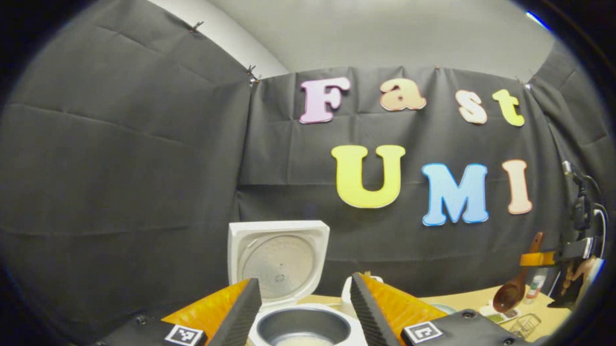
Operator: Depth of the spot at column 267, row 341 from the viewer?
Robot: Around 30.3 cm
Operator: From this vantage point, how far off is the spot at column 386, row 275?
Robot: Around 80.2 cm
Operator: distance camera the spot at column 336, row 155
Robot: Around 100.8 cm
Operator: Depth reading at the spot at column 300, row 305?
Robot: Around 48.8 cm
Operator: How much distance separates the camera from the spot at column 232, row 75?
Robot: Around 115.1 cm
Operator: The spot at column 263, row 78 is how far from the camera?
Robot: Around 143.0 cm
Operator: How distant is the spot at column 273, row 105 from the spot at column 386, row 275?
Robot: Around 124.2 cm
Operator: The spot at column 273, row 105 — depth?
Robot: Around 125.7 cm
